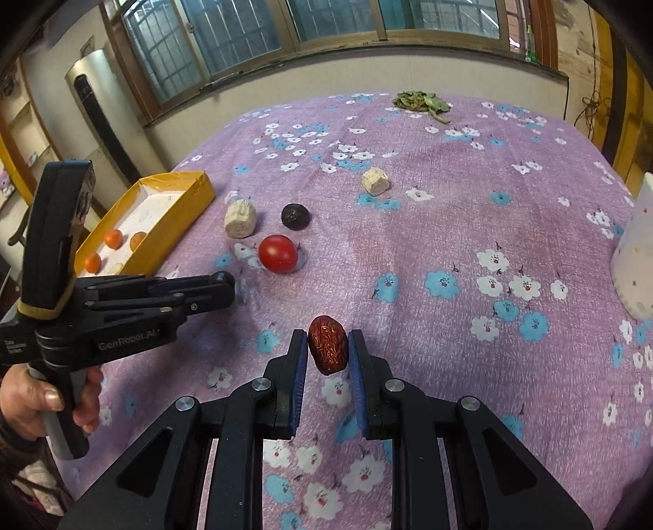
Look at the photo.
Advising a photographer using on-camera flash on two matching objects: which risks being overexposed, the wrinkled red date or the dark fruit at pixel column 296, row 217?
(A) the wrinkled red date
(B) the dark fruit

A

In the OpenGL convention, where the camera looks down the negative z axis, which object has the more negative z value, the red tomato at pixel column 277, row 252 or the wrinkled red date?
(A) the wrinkled red date
(B) the red tomato

B

